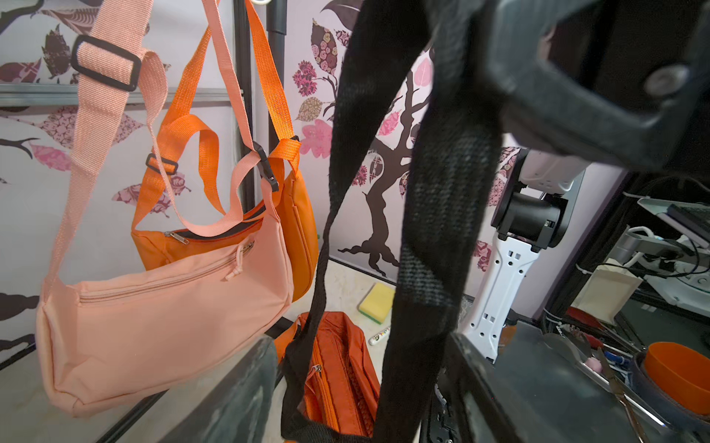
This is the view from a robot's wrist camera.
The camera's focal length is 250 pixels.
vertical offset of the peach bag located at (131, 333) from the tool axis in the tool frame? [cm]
15 cm down
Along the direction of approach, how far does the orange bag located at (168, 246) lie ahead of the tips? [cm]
24 cm
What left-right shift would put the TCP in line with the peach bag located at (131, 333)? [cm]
25 cm to the left
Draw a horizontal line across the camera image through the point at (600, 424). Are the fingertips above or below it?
above
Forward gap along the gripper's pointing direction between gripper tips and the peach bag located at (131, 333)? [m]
0.13 m
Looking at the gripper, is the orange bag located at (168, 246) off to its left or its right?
left
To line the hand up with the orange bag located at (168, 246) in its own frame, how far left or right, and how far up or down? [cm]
27 cm to the left; 11 cm down
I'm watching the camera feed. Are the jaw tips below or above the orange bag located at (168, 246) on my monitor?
below
